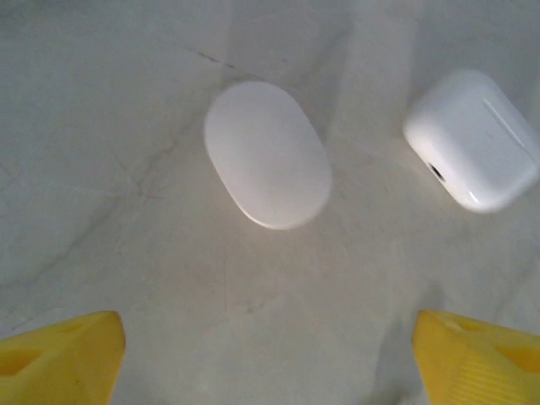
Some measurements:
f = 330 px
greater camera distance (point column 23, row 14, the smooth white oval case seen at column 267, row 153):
Point column 23, row 14
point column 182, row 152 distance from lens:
14.8 centimeters
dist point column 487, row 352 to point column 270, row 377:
10.1 centimeters
